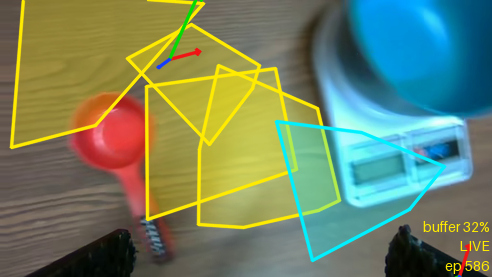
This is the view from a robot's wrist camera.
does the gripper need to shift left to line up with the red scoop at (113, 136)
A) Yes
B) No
A) Yes
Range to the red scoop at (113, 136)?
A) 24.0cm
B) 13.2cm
A) 24.0cm
